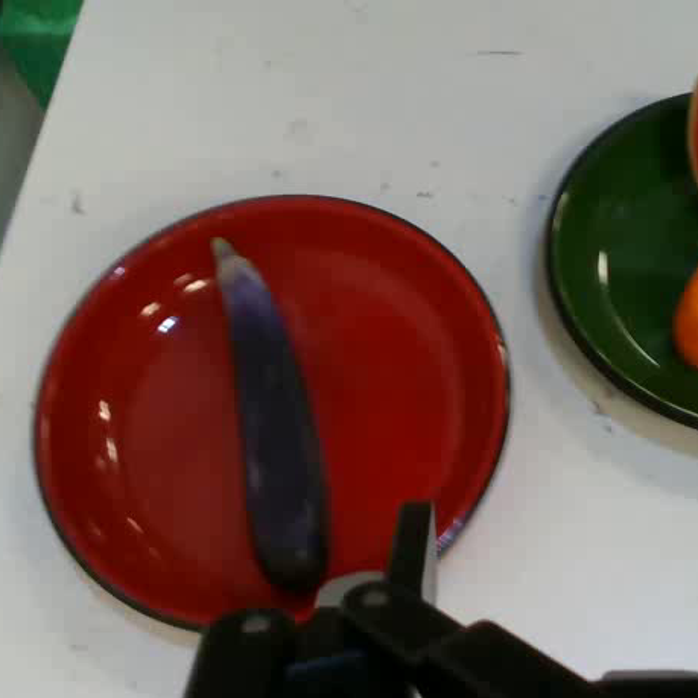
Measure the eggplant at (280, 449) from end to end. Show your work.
True size ≈ 17.4 cm
Edges: (256, 269), (299, 590)
Size in pixels = √((299 - 256)² + (590 - 269)²) = 324 px
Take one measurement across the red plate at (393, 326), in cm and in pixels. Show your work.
True size ≈ 23.6 cm
Edges: (52, 516), (483, 296)
Size in pixels = √((483 - 52)² + (516 - 296)²) = 484 px
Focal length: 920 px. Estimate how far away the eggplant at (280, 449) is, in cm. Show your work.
Distance from the camera = focal length · true size / size in pixels = 920 · 17.4 / 324 = 49.4 cm
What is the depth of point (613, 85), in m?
0.587
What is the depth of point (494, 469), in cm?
44.4
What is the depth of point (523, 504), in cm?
46.7
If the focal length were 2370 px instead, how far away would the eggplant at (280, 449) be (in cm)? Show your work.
Distance from the camera = focal length · true size / size in pixels = 2370 · 17.4 / 324 = 127.3 cm
